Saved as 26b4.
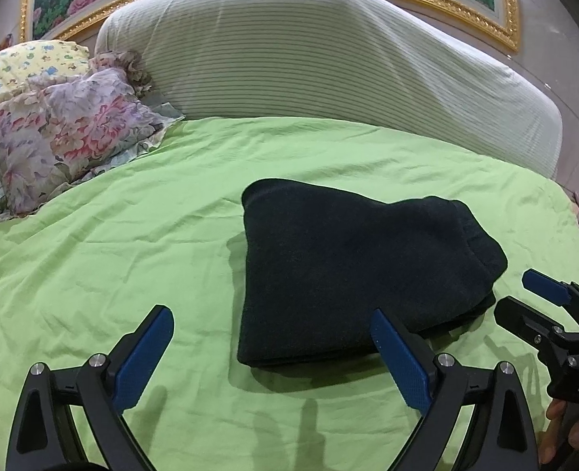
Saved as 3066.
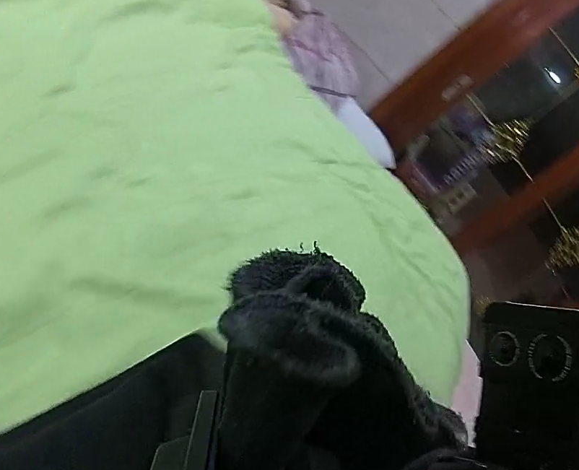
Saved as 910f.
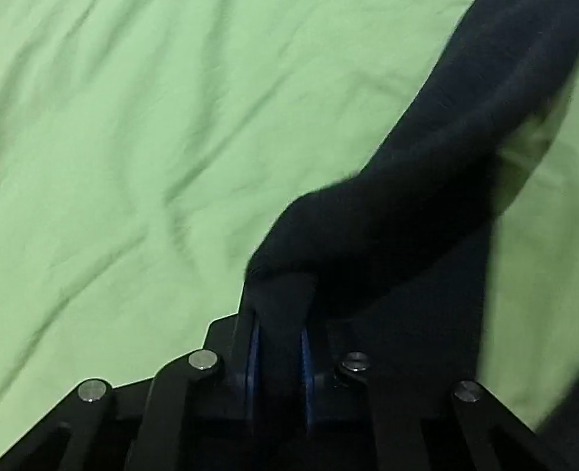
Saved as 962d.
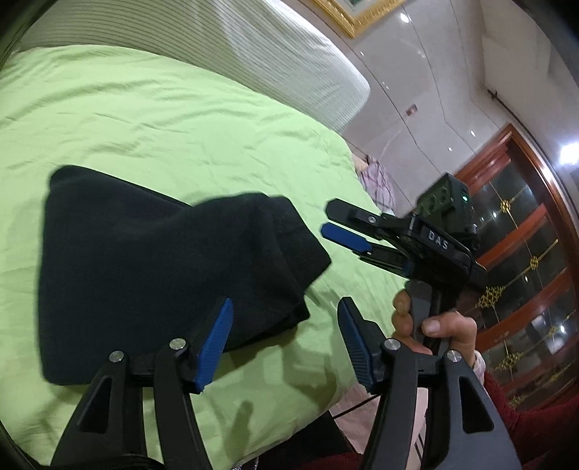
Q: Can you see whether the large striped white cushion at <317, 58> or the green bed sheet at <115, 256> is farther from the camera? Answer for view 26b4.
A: large striped white cushion
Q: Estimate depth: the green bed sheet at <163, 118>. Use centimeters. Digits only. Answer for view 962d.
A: 29.8
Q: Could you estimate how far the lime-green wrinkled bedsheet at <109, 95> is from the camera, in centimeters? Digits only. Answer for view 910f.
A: 17.7
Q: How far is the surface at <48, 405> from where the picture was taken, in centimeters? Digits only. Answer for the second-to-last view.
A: 12.7
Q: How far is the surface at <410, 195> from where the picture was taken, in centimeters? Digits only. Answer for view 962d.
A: 175.8
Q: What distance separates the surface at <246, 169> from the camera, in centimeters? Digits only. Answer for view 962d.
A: 36.7
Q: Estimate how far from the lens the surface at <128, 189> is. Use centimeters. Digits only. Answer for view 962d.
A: 16.0
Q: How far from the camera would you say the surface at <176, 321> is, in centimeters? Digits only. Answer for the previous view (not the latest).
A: 14.4
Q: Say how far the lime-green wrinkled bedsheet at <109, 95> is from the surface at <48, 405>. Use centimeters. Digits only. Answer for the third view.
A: 16.6
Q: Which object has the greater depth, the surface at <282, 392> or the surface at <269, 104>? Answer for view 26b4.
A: surface at <269, 104>
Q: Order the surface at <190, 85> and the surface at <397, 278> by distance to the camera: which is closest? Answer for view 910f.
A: surface at <397, 278>
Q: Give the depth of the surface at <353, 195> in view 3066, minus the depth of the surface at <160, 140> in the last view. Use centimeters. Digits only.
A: 26.8
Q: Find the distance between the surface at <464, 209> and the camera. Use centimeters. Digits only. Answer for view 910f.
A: 16.0
